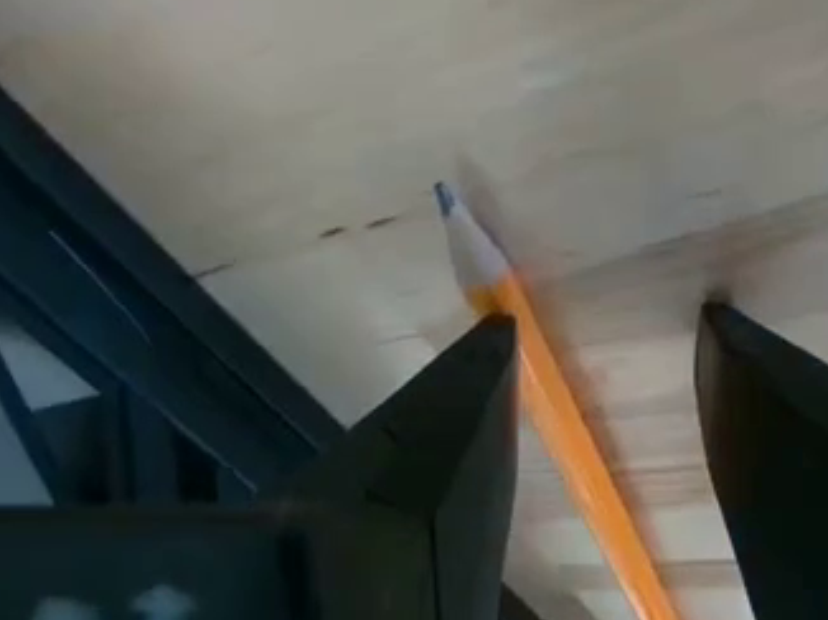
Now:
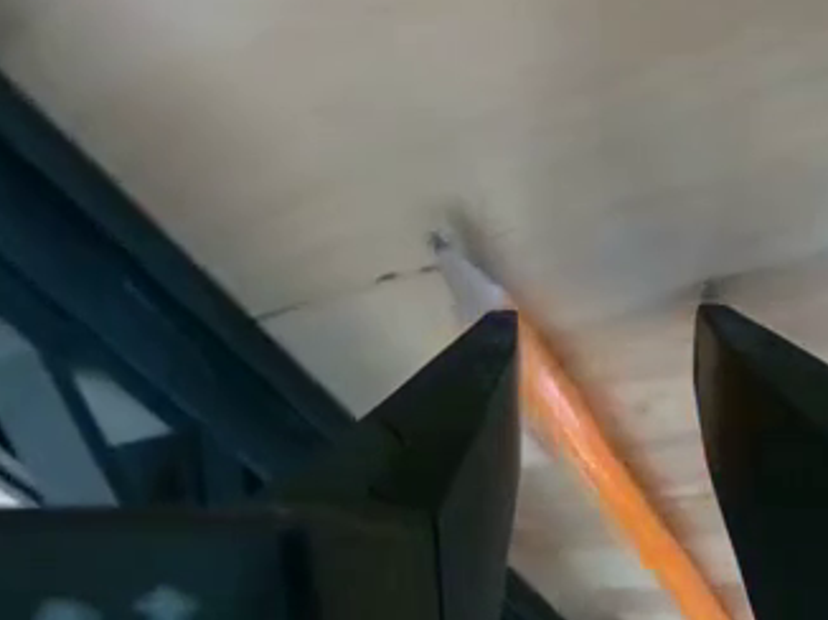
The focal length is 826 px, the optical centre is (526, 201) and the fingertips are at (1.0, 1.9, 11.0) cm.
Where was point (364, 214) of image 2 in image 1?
[323, 159]
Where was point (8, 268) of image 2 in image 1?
out of view
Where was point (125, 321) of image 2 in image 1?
[48, 273]
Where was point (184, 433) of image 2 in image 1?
[109, 394]
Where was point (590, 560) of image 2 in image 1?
[548, 536]
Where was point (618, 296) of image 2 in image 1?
[593, 252]
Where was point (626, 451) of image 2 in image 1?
[584, 419]
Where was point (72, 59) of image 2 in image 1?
out of view
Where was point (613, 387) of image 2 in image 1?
[576, 350]
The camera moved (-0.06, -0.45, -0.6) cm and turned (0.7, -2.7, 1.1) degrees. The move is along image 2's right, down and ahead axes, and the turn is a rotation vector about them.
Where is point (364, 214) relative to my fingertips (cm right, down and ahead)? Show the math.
In image 1: (323, 159)
Lens distortion: small
With the camera's turn undone = (323, 159) rotated by (-0.7, 2.7, -1.1) degrees = (363, 173)
Parallax in y = 173 - 214 = -41 px
Pixels from centre = 173 - 201 = -28 px
Depth = (focal length * move down - pixels from centre * move ahead) / parallax = (826 * (-0.45) - (-28) * (-0.6)) / (-41) = (-371.7 - 16.8) / (-41) = -388.5 / (-41) = 9.5 cm
Right of the camera = (x - centre x) * depth / focal length = (364 - 526) * 9.5 / 826 = -1.9 cm
Down from the camera = (y - centre y) * depth / focal length = (214 - 201) * 9.5 / 826 = 0.1 cm
Offset = (right, down, depth) - fingertips = (-1.9, 0.1, 9.5) - (1.0, 1.9, 11.0) = (-2.9, -1.8, -1.5) cm
Is that point where the fingertips would close? no
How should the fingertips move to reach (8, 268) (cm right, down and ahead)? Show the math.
In image 1: out of view, so can't triangulate
Depth ~ 11.7 cm
Right of the camera = (x - centre x) * depth / focal length = (8 - 526) * 11.7 / 826 = -7.3 cm
Down from the camera = (y - centre y) * depth / focal length = (268 - 201) * 11.7 / 826 = 0.9 cm
Offset = (right, down, depth) - fingertips = (-7.3, 0.9, 11.7) - (1.0, 1.9, 11.0) = (-8.3, -1.0, 0.7) cm
Is that point where the fingertips would close? no
